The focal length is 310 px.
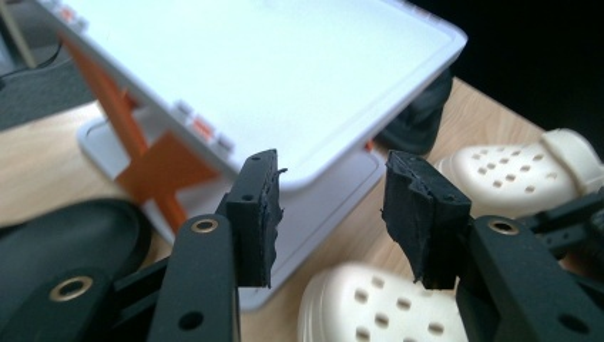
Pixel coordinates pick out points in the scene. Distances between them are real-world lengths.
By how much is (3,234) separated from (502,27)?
95.5 cm

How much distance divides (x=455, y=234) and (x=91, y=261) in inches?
9.64

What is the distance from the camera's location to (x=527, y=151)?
0.342 meters

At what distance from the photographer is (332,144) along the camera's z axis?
0.141 meters

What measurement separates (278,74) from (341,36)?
2.81 inches

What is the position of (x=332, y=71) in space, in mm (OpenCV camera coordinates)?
(18, -58, 182)

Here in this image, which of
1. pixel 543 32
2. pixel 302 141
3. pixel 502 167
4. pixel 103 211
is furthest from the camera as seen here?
pixel 543 32

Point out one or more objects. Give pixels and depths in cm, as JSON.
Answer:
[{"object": "rack", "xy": [272, 79], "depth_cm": 16.6}]

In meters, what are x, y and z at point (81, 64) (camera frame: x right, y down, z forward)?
(-0.126, -0.061, 0.175)

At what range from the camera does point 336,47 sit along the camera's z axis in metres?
0.202

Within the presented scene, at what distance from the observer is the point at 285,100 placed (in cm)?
15.7

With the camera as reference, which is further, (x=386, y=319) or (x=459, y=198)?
(x=386, y=319)

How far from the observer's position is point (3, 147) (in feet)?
0.970

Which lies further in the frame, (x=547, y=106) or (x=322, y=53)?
(x=547, y=106)

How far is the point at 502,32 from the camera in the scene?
0.745m

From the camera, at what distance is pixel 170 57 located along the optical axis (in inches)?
6.25

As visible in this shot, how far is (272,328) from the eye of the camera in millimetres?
245

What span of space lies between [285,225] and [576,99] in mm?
787
